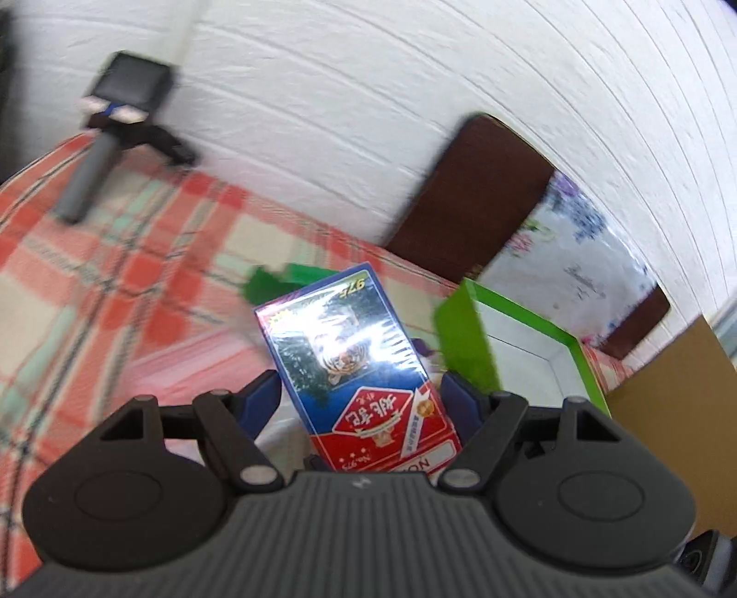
whats closer to the camera the point at x=354, y=33 or the checked tablecloth located at x=92, y=276
Format: JSON
Answer: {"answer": "checked tablecloth located at x=92, y=276"}
Which object lies further away from the lens, the point at x=628, y=302 or the open green box located at x=465, y=341? Format: JSON
Answer: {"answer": "point at x=628, y=302"}
Tell me if the point at x=639, y=169 is beyond 95 cm from the camera. Format: JSON
Answer: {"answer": false}
Estimate the camera's range to the point at x=107, y=76. Answer in cm. Format: JSON
Answer: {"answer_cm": 22}
Is the distance from the camera to the point at x=89, y=385 greater than the distance to the grey handle located at x=106, y=138? Format: JSON
Answer: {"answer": false}
I'm checking: the point at x=507, y=408 further than 7 cm from the camera? Format: JSON
Answer: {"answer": true}
